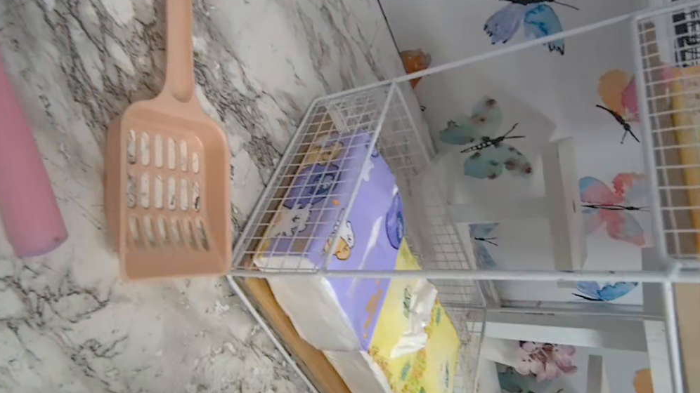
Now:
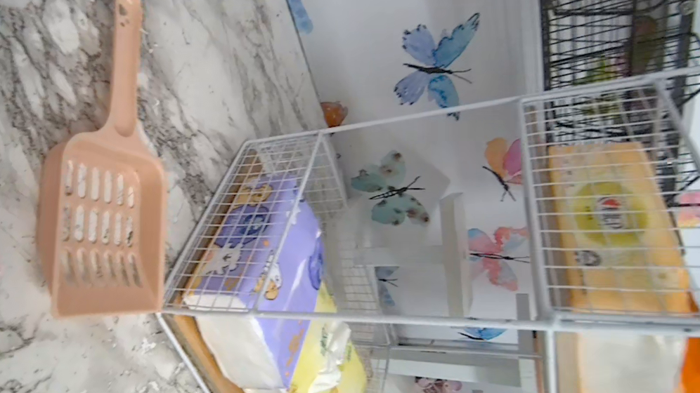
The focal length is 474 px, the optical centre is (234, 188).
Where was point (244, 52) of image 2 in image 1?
[308, 5]
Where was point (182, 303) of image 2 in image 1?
[252, 265]
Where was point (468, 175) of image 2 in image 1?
[578, 117]
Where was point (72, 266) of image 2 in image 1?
[140, 232]
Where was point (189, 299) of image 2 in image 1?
[259, 261]
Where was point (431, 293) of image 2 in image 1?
[536, 251]
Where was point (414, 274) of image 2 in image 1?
[515, 230]
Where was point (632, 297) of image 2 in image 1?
out of view
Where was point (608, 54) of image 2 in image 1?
out of view
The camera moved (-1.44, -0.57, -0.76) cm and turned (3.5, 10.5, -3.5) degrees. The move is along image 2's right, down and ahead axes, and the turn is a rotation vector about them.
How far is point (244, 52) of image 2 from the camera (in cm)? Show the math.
In image 1: (308, 5)
Lens distortion: small, but non-square pixels can throw off triangulation
Depth by eye ≈ 47.6 cm
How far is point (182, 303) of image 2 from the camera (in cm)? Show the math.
In image 1: (252, 265)
Lens distortion: small, but non-square pixels can throw off triangulation
Depth by eye ≈ 33.4 cm
